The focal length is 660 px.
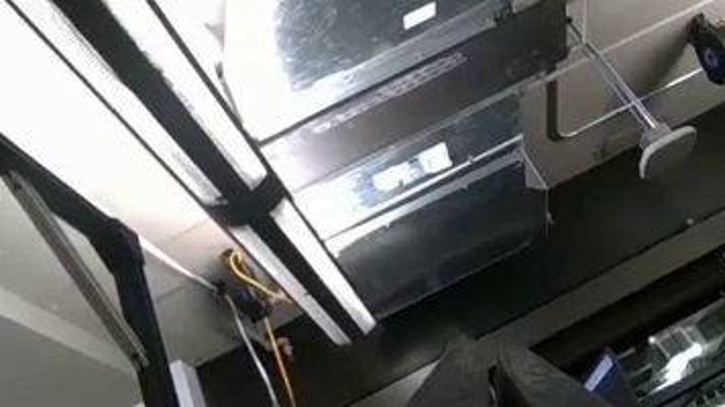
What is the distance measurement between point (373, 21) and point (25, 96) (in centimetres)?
124.2

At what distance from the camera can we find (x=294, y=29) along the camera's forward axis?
6.798ft

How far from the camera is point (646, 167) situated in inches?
98.12

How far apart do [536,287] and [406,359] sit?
81.7 cm

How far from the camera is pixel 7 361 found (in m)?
3.24

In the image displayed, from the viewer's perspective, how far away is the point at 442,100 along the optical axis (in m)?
2.55

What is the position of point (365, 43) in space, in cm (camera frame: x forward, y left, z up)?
(219.5, -1.9, 51.3)

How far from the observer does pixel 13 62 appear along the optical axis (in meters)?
2.31

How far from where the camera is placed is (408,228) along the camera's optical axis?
3147mm

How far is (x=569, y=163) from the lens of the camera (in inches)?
152.84

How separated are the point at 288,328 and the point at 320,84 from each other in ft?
5.92

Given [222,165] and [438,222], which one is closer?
[222,165]

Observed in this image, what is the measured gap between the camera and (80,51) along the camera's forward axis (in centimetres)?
139.1

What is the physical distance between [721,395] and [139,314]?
3517 mm

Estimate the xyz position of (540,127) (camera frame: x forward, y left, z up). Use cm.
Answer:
(360.5, -99.0, 42.0)

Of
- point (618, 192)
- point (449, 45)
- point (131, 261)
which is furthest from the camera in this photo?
point (618, 192)

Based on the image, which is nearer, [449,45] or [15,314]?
[449,45]

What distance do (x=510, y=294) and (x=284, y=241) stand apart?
1828 mm

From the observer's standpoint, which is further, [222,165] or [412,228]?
[412,228]

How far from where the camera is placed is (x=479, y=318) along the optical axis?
355.0 cm

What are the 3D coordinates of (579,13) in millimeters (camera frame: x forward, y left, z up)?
(3001, -998, 870)

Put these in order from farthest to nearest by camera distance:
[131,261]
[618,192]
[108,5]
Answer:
[618,192] → [108,5] → [131,261]

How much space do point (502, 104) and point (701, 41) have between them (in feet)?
4.68
